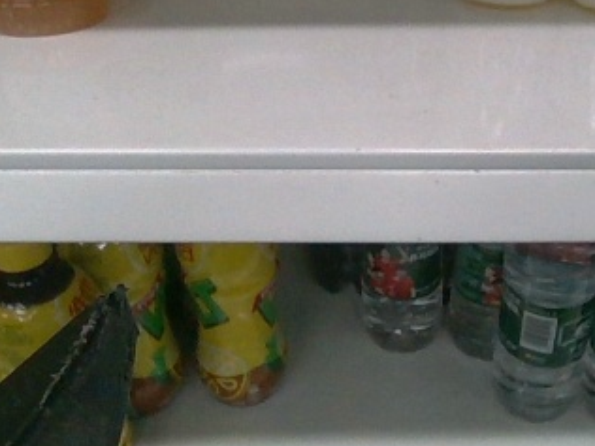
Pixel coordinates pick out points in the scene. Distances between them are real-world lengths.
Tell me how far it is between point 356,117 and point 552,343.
Approximately 10.7 in.
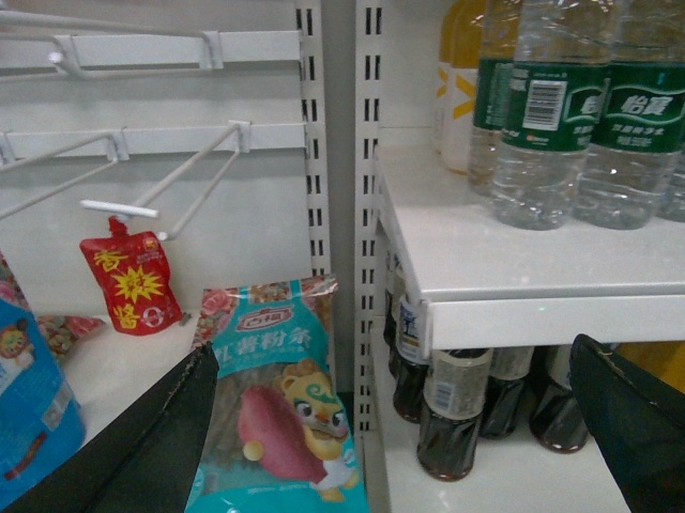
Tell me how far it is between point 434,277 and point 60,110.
Approximately 19.1 in.
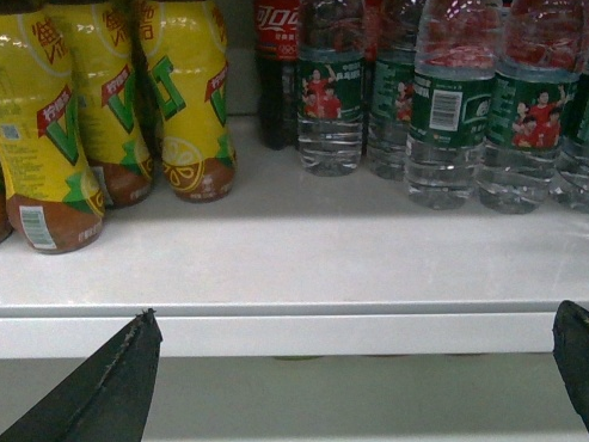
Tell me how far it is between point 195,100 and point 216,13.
Approximately 2.7 in.
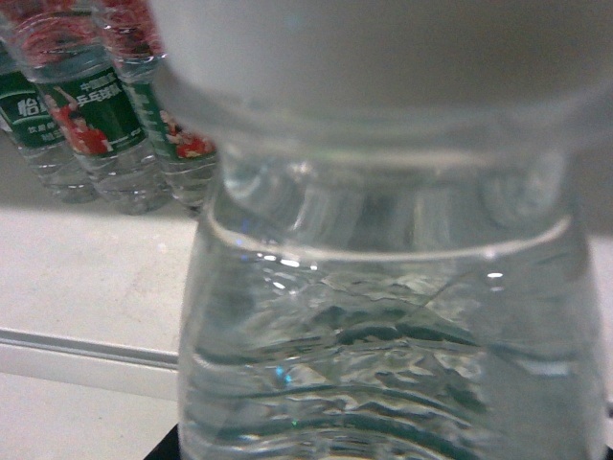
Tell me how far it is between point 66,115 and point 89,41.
Approximately 2.1 in.
